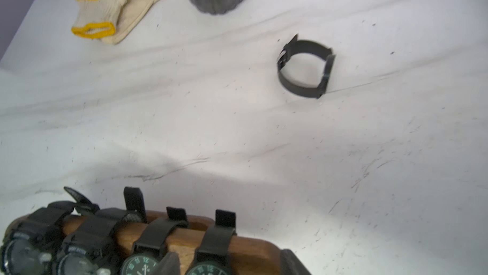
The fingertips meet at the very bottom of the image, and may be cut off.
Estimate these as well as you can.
Question: How far do I shift left or right to line up with the stand at (254,251) (millimeters)?
Answer: Right: 18 mm

Question: Looking at the image, how far left or right of the fingertips is the loose watch at (305,69) (millimeters)?
Answer: Right: 101 mm

Question: Depth to the loose watch at (305,69), please. Use millimeters.
Answer: ~239 mm

Question: In the direction the gripper is pointing, how far off is the stand at (254,251) (millimeters)?
Answer: ~23 mm

